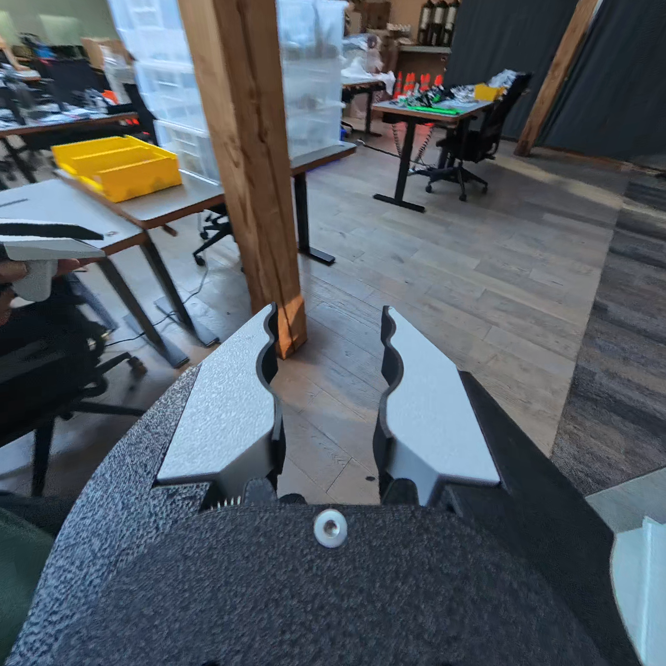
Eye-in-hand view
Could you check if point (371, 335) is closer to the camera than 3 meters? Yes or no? yes
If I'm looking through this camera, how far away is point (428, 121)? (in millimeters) 2280 millimeters
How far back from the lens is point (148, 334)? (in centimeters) 147.6 centimeters
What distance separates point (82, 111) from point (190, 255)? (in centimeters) 122.2 centimeters
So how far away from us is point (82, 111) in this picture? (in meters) 2.014 meters
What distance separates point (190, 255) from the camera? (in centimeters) 217.5 centimeters
